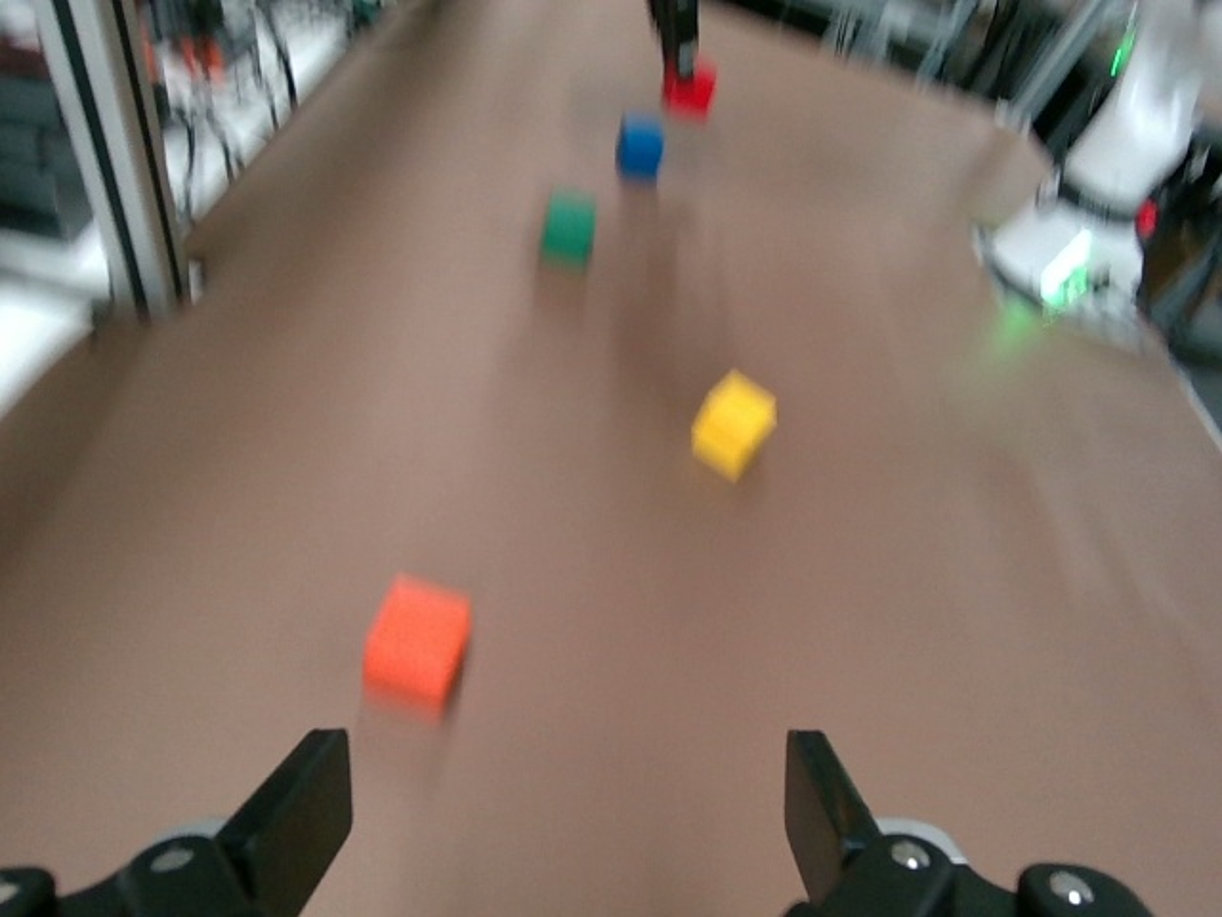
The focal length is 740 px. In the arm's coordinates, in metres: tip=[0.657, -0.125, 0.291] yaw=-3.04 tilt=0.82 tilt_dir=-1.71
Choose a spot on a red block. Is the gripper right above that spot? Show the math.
Red block: at (422, 629)
Going straight down, the gripper lands: below the picture
Error right in the picture: about -0.046 m
Error up in the picture: about 0.149 m
Picture right, in the arm's axes = (cos(yaw), sin(yaw)) = (cos(-3.04), sin(-3.04)) = (-0.995, -0.101)
Picture up, in the arm's axes = (-sin(yaw), cos(yaw)) = (0.101, -0.995)
Move = error right * picture right + error up * picture up = -0.046 * (-0.995, -0.101) + 0.149 * (0.101, -0.995) = (0.061, -0.144) m
Goal = tip + move = (0.657, -0.125) + (0.061, -0.144) = (0.718, -0.269) m
Distance to move = sqrt(0.061^2 + (-0.144)^2) = 0.156 m
Lined up (within 0.02 m)? 0.156 >= 0.02, so no
